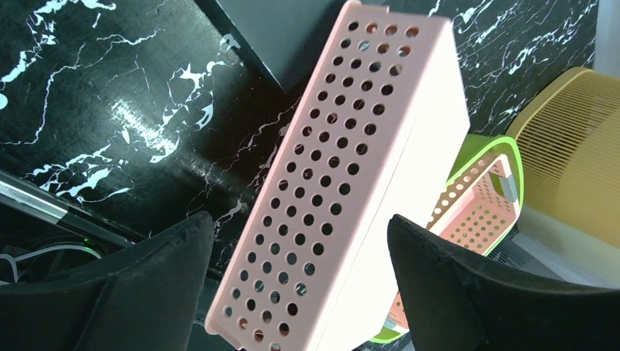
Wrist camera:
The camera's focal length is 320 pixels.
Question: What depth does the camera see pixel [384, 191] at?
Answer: 21 centimeters, roughly.

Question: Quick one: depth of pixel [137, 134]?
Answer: I'd estimate 27 centimeters.

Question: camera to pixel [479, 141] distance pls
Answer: Looks like 42 centimeters.

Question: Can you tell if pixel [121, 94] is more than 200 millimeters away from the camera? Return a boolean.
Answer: true

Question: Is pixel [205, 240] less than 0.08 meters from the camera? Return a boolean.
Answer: false

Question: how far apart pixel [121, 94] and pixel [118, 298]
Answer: About 23 centimeters apart.

